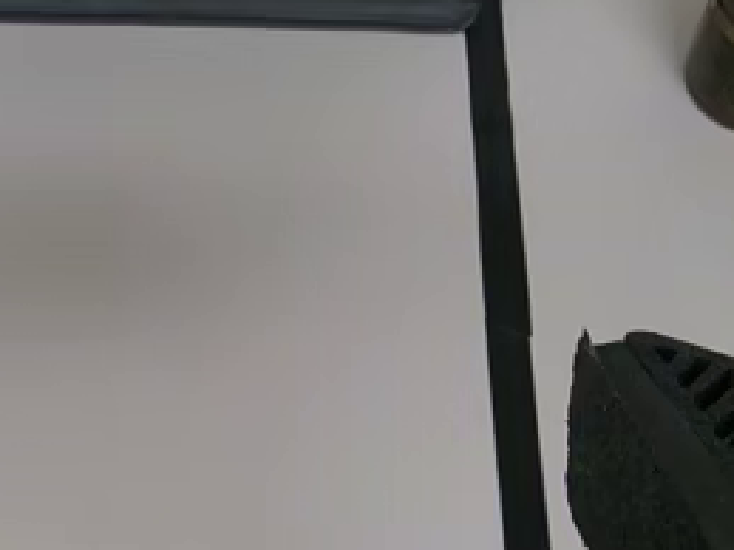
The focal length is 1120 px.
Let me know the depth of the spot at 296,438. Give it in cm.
44.8 cm
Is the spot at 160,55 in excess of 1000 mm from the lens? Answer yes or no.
No
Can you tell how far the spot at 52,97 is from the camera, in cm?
51.1 cm
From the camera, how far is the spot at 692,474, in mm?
91 mm
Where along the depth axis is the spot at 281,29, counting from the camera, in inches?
21.2 in
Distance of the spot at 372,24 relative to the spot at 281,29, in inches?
1.7 in
